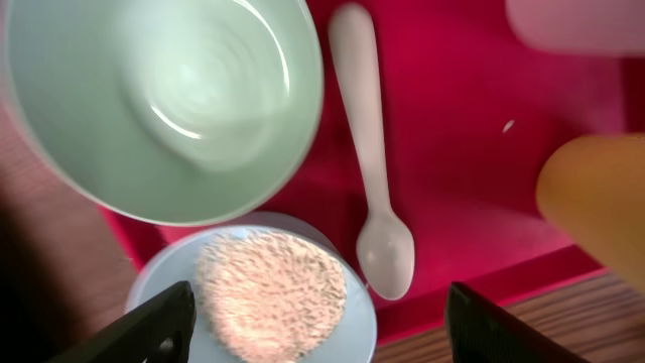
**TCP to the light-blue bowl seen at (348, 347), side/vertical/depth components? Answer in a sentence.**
The hand-frame displacement from the fingertips to the light-blue bowl seen at (348, 347) is 1.4 cm right, 8.6 cm down and 4.8 cm forward.

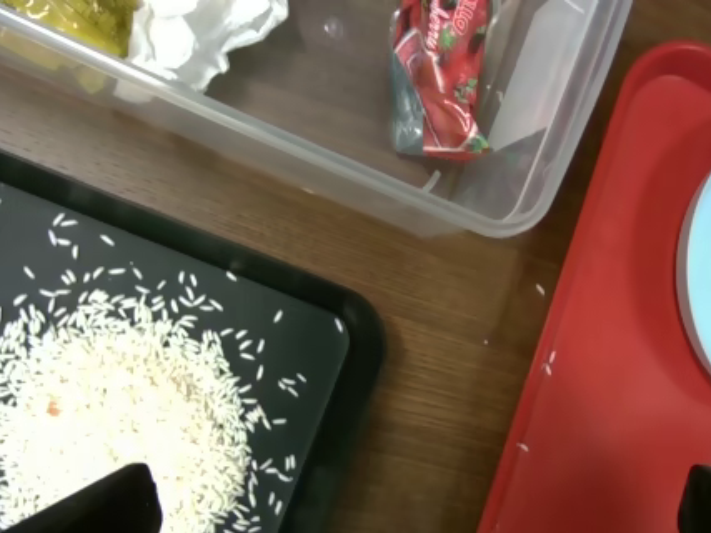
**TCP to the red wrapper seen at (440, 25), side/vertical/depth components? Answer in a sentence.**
The hand-frame displacement from the fingertips to the red wrapper is 0.8 cm right, 7.7 cm up and 20.8 cm forward.

